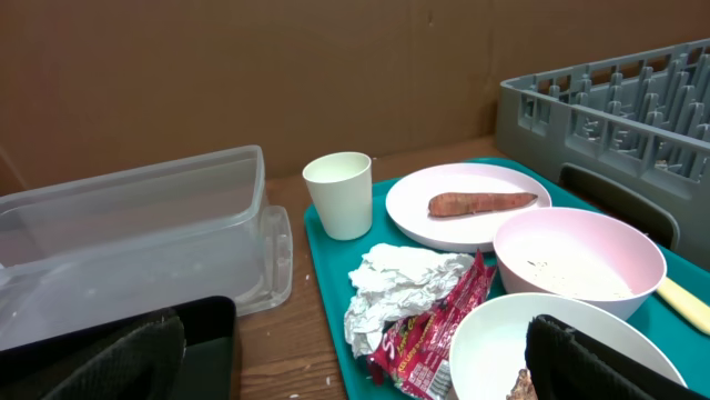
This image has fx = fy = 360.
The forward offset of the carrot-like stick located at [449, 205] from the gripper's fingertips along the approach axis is 29.5 cm.
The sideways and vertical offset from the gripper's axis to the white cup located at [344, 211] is 1.2 cm to the left and 10.8 cm down.
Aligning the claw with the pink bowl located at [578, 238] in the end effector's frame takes 20.5 cm to the right and 10.3 cm down.
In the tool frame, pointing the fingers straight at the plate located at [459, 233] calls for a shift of 11.3 cm to the right and 13.2 cm down.
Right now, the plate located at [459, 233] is 31.9 cm from the gripper tips.
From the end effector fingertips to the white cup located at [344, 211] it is 29.3 cm.
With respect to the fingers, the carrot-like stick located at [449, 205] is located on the right.
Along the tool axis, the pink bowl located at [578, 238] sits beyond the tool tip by 21.1 cm.
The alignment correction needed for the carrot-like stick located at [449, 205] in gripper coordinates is 10.6 cm to the right and 11.1 cm down.
